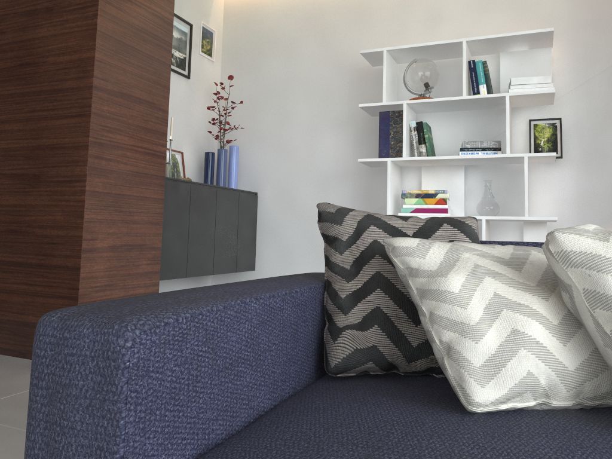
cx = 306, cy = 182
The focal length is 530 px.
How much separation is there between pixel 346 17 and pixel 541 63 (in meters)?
1.38

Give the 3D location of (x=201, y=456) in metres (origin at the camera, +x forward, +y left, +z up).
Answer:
(0.74, 0.15, -0.38)

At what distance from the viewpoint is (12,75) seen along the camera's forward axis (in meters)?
2.69

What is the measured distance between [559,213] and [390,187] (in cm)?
101

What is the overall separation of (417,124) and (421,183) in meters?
0.40

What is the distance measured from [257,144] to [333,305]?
2.98 meters

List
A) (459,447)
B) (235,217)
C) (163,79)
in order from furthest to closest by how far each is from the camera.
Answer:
(235,217), (163,79), (459,447)

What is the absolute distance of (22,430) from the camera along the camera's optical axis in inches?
62.6

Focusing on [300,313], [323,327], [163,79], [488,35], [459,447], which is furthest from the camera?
[488,35]

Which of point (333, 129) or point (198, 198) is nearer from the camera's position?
point (198, 198)

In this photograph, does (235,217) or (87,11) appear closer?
(87,11)

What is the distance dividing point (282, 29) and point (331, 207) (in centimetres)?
305

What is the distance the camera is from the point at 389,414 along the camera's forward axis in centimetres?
86

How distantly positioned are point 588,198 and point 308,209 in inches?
71.0

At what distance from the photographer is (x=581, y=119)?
125 inches

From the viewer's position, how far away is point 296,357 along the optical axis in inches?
42.2

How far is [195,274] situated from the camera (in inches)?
127

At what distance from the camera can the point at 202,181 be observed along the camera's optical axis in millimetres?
4006

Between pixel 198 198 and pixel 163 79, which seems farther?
pixel 198 198

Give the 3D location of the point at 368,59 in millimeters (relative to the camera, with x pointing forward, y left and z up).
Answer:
(3569, -422, 831)

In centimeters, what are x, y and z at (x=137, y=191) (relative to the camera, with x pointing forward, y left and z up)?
(272, 87, -5)

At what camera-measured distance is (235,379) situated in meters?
0.86

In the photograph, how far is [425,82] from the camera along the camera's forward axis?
329cm
